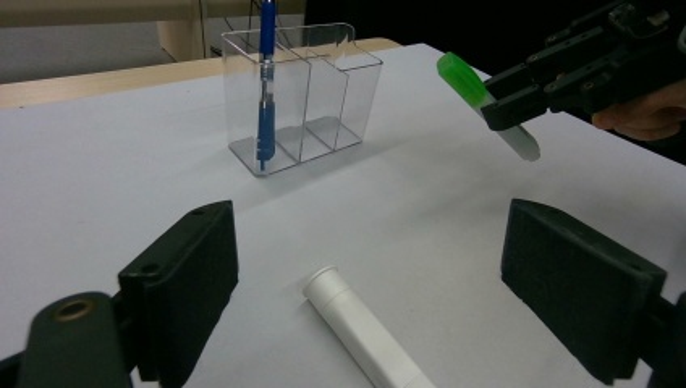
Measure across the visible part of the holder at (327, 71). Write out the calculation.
Actual span ≈ 12.9 cm
Edge pixels: (227, 105), (372, 93)
Span in pixels = √((372 − 227)² + (105 − 93)²) = 145 px
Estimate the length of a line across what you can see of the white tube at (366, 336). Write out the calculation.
Actual span ≈ 2.2 cm
Edge pixels: (349, 350), (381, 325)
Span in pixels = √((381 − 349)² + (350 − 325)²) = 41 px
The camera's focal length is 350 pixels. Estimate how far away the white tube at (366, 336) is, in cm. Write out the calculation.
Distance from the camera = focal length × actual span / span in pixels = 350 × 2.2 / 41 = 18.8 cm
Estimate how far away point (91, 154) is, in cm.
28.8
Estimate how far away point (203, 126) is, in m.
0.343
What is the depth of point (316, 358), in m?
0.195
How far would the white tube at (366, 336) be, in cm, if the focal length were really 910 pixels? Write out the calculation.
Distance from the camera = focal length × actual span / span in pixels = 910 × 2.2 / 41 = 48.8 cm
